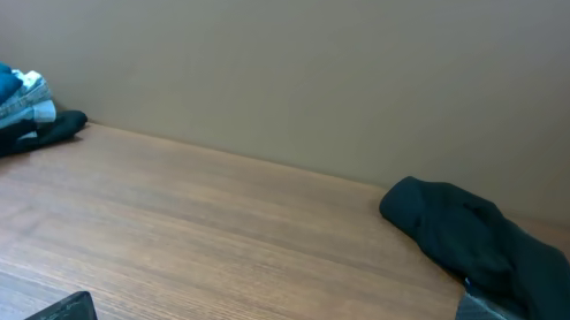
- the black garment located at (514, 269) forward offset from the gripper tips along the gripper's pointing direction: 220 millimetres
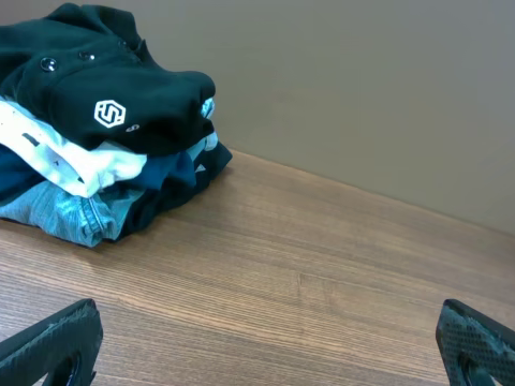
- the small white logo located at (111, 112) forward offset from the gripper tips along the gripper's pointing direction: 200 millimetres
